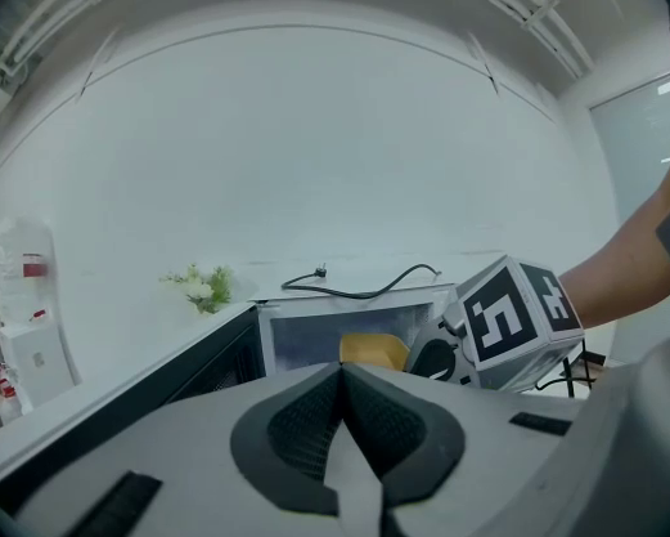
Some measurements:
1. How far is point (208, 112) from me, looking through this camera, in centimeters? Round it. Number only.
53
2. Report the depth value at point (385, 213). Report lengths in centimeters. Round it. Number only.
63
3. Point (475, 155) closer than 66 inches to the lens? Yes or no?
yes
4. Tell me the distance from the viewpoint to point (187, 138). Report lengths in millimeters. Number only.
528
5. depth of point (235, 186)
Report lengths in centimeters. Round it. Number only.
56
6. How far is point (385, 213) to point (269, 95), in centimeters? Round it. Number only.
62
